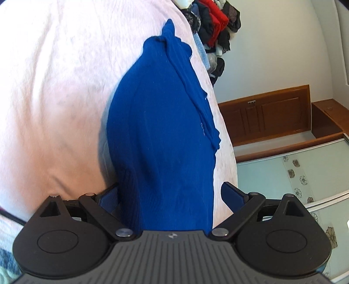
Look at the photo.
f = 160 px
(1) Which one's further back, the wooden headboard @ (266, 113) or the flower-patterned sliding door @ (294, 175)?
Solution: wooden headboard
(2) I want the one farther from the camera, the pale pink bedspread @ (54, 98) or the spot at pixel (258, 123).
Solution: spot at pixel (258, 123)
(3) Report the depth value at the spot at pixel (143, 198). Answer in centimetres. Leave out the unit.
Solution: 17.0
